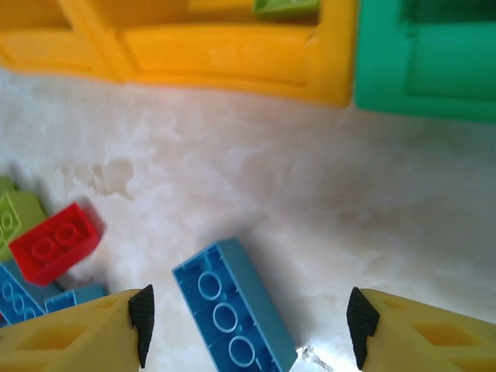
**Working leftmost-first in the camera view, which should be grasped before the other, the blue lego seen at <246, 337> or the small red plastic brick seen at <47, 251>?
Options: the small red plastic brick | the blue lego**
the small red plastic brick

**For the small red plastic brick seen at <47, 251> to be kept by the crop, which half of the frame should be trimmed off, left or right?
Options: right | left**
right

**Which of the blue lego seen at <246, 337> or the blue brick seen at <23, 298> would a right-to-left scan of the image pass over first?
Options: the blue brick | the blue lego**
the blue lego

